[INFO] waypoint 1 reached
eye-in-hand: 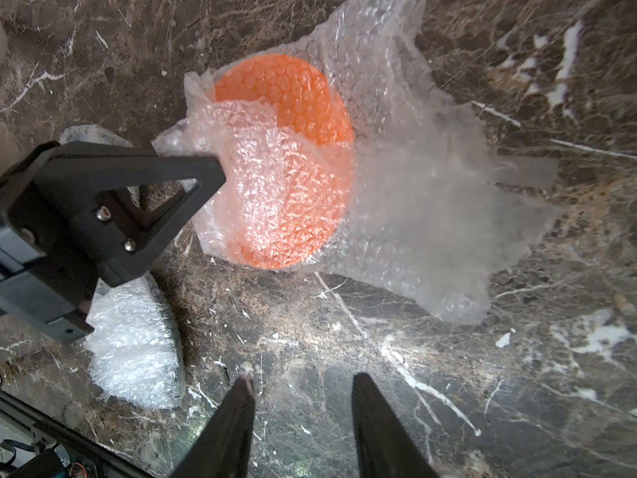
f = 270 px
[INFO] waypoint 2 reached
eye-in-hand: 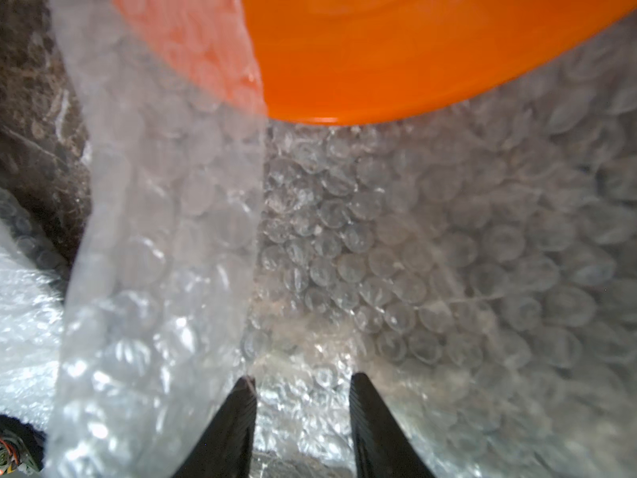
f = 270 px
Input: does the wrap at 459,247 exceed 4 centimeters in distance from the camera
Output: Yes
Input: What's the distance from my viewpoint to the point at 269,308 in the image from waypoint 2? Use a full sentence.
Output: The estimated depth of the point at 269,308 in the image from waypoint 2 from the camera is 11.2 centimeters.
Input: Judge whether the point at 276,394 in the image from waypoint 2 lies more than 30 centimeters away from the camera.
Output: No
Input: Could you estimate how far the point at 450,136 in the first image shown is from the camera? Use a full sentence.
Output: Measured from the camera, the point at 450,136 in the first image shown is 17.7 centimeters away.
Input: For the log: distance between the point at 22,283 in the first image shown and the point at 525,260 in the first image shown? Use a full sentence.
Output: Between the point at 22,283 in the first image shown and the point at 525,260 in the first image shown, the distance is 26.0 centimeters.
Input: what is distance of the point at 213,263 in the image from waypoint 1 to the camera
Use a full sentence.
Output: The camera's distance to the point at 213,263 in the image from waypoint 1 comes out to 26.3 centimeters.
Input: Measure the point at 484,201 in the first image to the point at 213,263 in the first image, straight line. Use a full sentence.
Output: A string stretched from the point at 484,201 in the first image to the point at 213,263 in the first image would measure 23.2 centimeters.
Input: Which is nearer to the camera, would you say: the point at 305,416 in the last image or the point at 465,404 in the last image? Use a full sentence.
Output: Measured from the camera, the closer of the point at 305,416 in the last image and the point at 465,404 in the last image is the point at 465,404 in the last image.
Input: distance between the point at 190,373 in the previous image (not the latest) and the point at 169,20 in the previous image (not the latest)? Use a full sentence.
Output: The real-world distance between the point at 190,373 in the previous image (not the latest) and the point at 169,20 in the previous image (not the latest) is approximately 34.0 centimeters.
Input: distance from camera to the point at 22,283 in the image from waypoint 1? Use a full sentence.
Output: The camera is separated from the point at 22,283 in the image from waypoint 1 by 10.4 centimeters.
